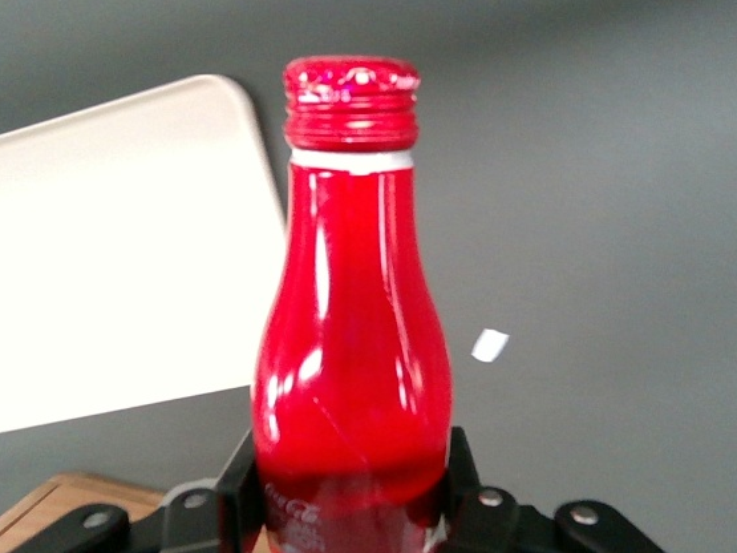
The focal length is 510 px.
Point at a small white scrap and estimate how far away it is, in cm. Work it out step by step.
Position in the image: (489, 343)
Opposite edges: (479, 360), (498, 332)
Size in the image = √((498 - 479)² + (360 - 332)²) = 34 px
True size ≈ 3.0 cm
Depth = focal length × true size / size in the image = 510 × 3.0 / 34 = 45.0 cm
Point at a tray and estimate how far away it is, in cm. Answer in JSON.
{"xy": [98, 251], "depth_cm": 45.4}
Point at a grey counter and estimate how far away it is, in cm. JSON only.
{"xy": [615, 157], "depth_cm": 40.0}
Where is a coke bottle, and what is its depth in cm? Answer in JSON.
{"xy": [352, 331], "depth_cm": 10.8}
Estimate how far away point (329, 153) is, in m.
0.10
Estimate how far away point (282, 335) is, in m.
0.11
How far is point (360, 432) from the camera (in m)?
0.11
